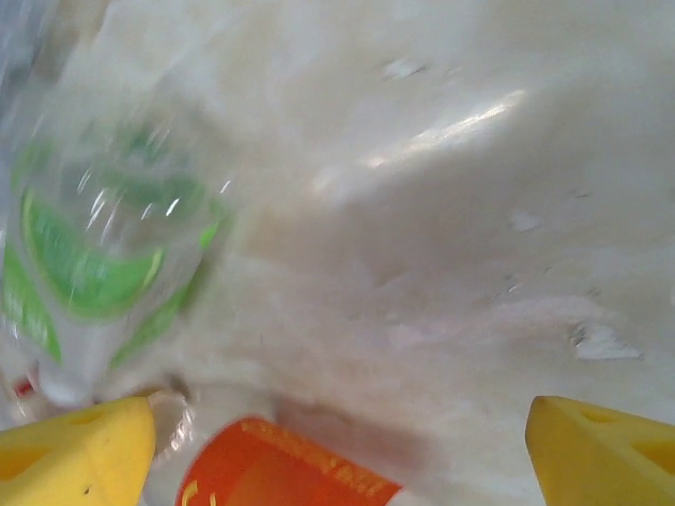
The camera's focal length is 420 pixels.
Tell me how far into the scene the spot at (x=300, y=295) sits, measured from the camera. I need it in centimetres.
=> about 16.6 cm
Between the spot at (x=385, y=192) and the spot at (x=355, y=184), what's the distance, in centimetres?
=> about 1.1 cm
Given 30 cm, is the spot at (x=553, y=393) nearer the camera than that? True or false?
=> true
